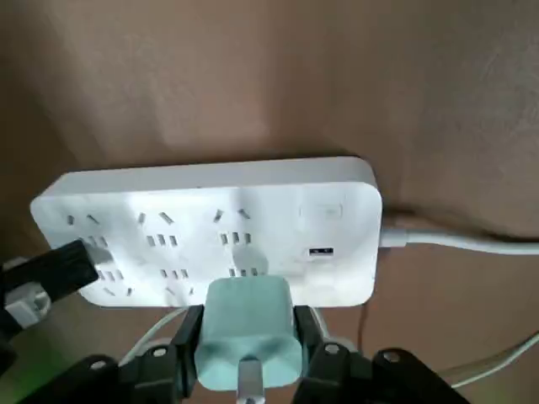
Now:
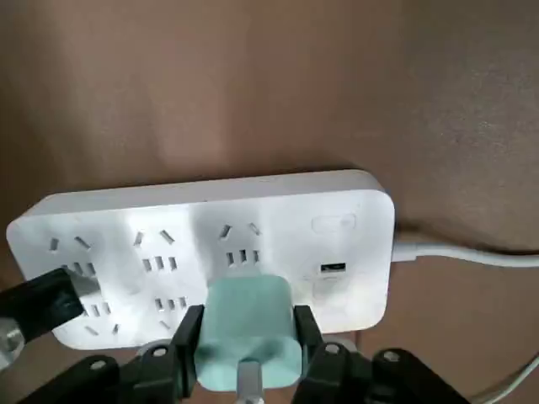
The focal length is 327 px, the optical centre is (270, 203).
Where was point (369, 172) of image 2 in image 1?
[363, 158]
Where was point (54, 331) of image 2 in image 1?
[78, 291]
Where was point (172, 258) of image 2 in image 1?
[172, 237]
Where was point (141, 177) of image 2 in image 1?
[145, 159]
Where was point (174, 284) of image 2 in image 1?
[176, 258]
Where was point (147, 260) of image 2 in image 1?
[151, 237]
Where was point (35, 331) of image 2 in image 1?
[58, 294]
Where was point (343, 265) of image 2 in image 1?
[330, 250]
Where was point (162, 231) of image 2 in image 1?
[162, 213]
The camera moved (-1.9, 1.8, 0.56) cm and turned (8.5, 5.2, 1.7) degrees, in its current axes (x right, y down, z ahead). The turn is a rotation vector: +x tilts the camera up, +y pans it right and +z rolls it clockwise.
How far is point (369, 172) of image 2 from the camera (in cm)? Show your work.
In image 1: (363, 158)
Lens distortion: small
With the camera's turn undone = (363, 158) rotated by (-8.5, -5.2, -1.7) degrees = (330, 205)
Shift in x = 330 − 369 = -39 px
Pixels from centre = 330 − 270 = 60 px
Depth = (focal length × move right − pixels from centre × move ahead) ÷ shift = (327 × (-1.9) − 60 × 0.56) ÷ (-39) = (-621.3 − 33.6) ÷ (-39) = -654.9 ÷ (-39) = 16.8 cm
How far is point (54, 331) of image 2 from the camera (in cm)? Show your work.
In image 1: (78, 291)
Lens distortion: small
With the camera's turn undone = (78, 291) rotated by (-8.5, -5.2, -1.7) degrees = (27, 360)
Shift in y = 360 − 331 = 29 px
Pixels from centre = 360 − 203 = 157 px
Depth = (focal length × move down − pixels from centre × move ahead) ÷ shift = (327 × 1.8 − 157 × 0.56) ÷ 29 = (588.6 − 87.92) ÷ 29 = 500.68 ÷ 29 = 17.3 cm
